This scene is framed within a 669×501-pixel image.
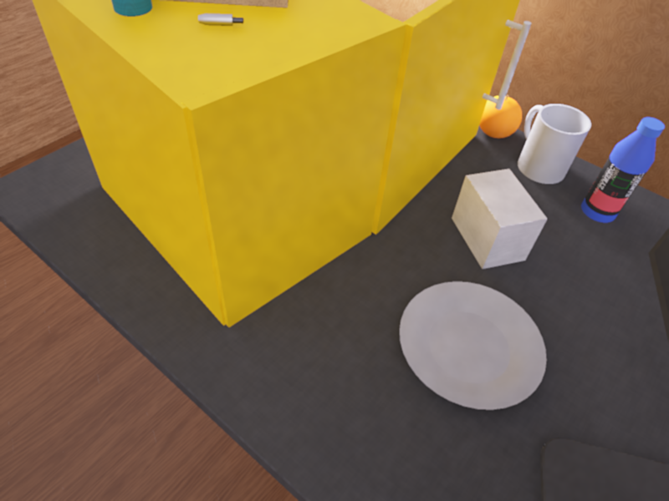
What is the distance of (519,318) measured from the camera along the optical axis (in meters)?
0.675

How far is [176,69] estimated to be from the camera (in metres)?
0.452

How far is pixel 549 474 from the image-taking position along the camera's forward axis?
55.1 cm

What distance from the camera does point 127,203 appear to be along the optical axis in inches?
28.84

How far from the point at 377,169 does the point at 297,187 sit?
14.4 cm

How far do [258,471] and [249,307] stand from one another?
838mm

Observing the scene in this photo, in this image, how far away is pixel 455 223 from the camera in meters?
0.803

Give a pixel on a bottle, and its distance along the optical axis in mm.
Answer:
[622, 172], 756 mm

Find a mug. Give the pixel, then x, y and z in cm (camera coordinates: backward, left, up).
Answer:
[551,144], at (-82.6, -34.8, 17.1)

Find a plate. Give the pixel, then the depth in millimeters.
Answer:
(472, 345), 658 millimeters

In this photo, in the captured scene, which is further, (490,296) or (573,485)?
(490,296)

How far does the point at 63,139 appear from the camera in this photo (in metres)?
2.153

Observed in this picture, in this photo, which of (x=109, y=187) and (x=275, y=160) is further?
(x=109, y=187)

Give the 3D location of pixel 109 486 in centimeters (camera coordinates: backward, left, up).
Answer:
(-128.6, 56.3, -59.1)

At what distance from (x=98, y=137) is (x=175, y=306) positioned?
0.800ft

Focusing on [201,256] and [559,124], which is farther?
[559,124]

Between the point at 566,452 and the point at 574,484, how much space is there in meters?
0.034

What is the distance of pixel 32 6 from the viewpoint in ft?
5.920

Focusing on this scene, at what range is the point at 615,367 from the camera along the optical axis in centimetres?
65.3

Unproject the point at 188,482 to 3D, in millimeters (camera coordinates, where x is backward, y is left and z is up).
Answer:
(-1304, 370, -588)

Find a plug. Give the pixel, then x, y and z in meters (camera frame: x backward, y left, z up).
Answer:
(219, 19), at (-0.502, 0.112, 0.225)
